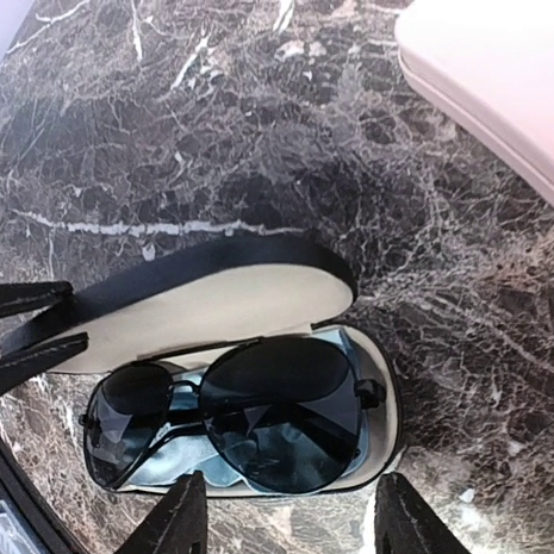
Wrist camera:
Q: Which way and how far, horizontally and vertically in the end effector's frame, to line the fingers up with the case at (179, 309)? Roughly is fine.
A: The alignment correction needed for the case at (179, 309) in gripper coordinates is 3 cm to the left and 3 cm up.
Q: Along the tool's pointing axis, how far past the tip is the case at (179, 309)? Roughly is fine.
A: Approx. 4 cm.
